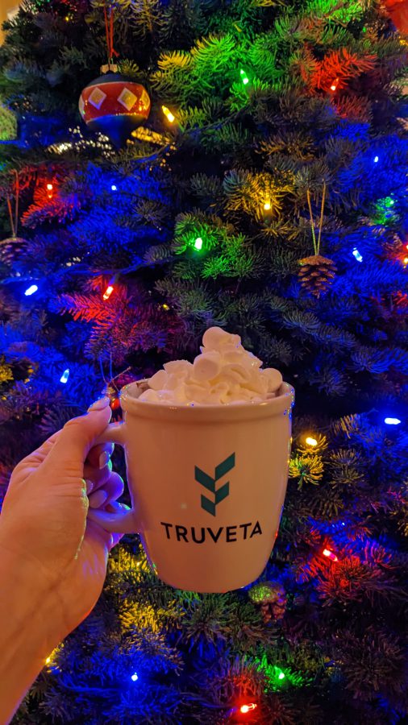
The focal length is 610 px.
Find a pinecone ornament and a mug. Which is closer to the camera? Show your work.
Pinecone ornament: at (269, 599), depth ≈ 61.6 cm
Mug: at (203, 486), depth ≈ 40.3 cm
Comparison: 40.3 < 61.6
Closer to the camera: mug
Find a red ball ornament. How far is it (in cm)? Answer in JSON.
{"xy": [114, 106], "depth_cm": 58.1}
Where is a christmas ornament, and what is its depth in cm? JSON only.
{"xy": [316, 263], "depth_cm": 57.5}
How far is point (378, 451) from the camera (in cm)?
61.8
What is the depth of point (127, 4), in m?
0.598
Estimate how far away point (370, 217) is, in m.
0.645
